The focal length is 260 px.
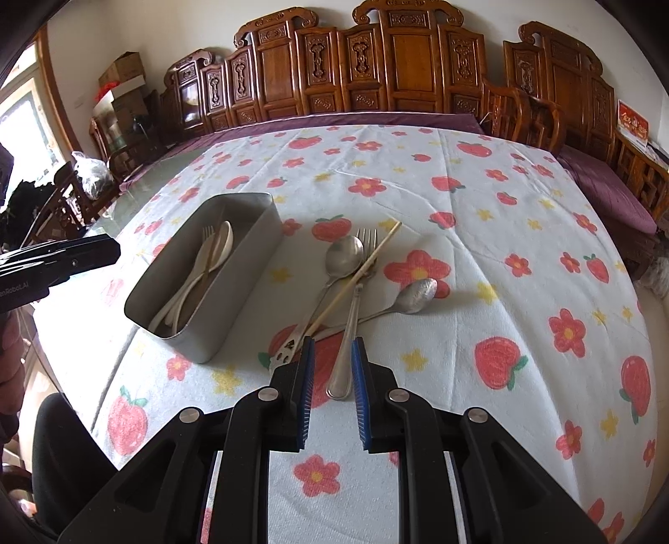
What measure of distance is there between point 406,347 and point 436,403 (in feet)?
0.18

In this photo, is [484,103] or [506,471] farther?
[484,103]

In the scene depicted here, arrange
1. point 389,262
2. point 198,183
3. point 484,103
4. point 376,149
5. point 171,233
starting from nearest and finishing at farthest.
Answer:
1. point 389,262
2. point 171,233
3. point 376,149
4. point 198,183
5. point 484,103

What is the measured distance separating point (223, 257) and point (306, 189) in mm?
181

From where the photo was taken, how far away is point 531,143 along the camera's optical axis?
1.780 feet

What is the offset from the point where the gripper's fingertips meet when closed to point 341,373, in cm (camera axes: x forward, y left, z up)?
(7.2, -0.6, -3.8)

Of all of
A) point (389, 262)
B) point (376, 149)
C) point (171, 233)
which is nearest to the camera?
point (389, 262)

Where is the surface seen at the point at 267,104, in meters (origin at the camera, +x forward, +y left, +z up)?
(1.155, 0.365, 0.993)

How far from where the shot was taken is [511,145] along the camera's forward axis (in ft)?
1.46

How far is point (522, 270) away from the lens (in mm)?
234

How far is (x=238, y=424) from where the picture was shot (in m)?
0.06

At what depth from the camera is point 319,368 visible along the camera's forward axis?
0.21 metres

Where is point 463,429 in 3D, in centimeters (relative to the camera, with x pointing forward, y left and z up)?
(6.2, -4.0, -4.5)

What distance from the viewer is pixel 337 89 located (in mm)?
1011

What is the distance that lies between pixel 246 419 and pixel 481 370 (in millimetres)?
192

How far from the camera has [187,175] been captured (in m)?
0.57

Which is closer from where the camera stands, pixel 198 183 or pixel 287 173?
pixel 287 173

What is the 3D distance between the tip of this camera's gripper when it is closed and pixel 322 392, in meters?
0.08

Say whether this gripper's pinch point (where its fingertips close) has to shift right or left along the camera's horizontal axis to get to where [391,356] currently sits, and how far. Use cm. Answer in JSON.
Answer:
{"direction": "right", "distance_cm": 4.8}

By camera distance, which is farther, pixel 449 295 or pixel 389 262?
pixel 389 262

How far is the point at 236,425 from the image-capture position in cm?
6.2

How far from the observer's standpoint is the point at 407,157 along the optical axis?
0.42 metres

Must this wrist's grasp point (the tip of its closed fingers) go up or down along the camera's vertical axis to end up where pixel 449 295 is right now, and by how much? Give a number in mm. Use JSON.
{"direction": "up", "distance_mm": 24}

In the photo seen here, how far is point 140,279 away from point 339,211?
10.65 inches

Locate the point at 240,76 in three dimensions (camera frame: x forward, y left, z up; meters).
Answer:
(1.071, 0.537, 1.196)

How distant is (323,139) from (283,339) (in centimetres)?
48.7

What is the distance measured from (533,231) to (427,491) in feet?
1.17
